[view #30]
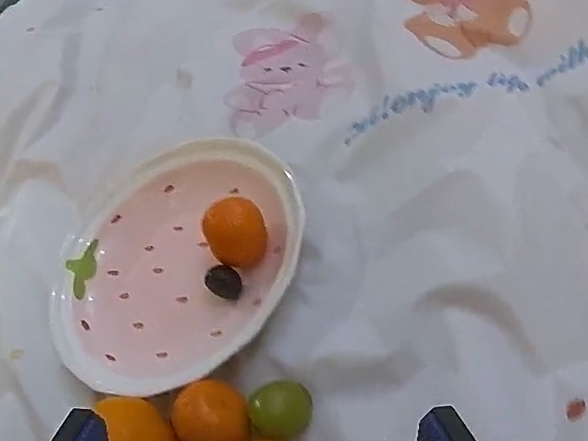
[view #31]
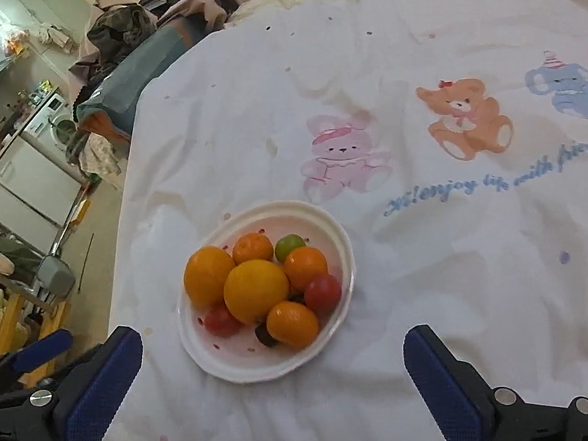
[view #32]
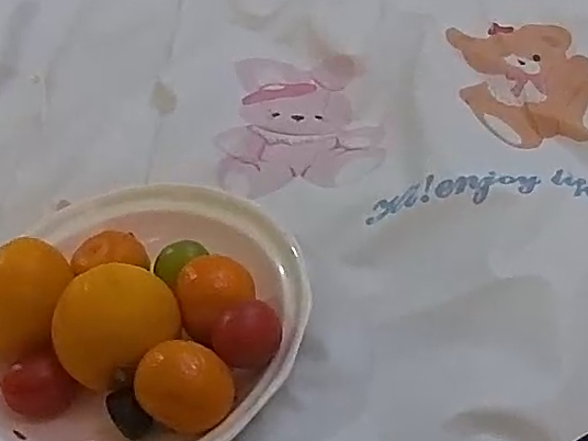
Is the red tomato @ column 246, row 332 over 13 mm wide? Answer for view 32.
yes
